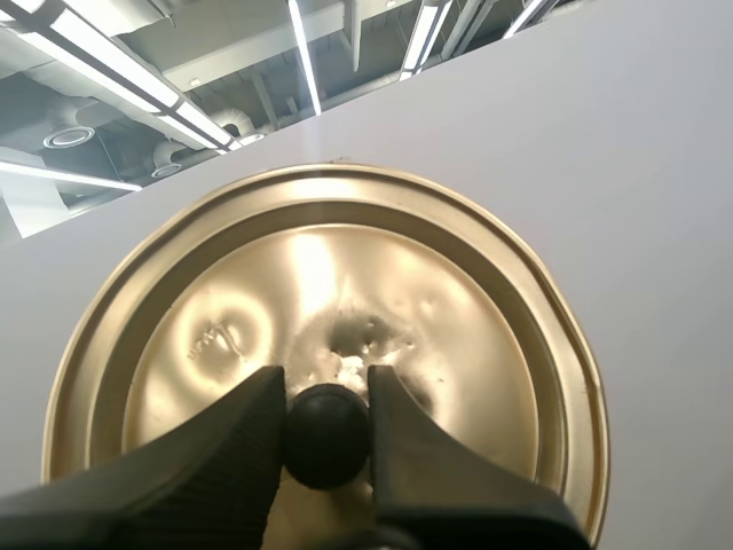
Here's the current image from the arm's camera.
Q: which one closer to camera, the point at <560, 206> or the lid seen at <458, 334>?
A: lid seen at <458, 334>
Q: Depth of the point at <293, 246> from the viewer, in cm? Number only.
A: 15
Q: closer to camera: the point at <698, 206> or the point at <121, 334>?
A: point at <121, 334>
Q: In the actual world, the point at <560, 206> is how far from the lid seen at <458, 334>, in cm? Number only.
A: 18
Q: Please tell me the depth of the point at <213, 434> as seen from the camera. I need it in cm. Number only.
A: 8
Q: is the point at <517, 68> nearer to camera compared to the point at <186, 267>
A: nope
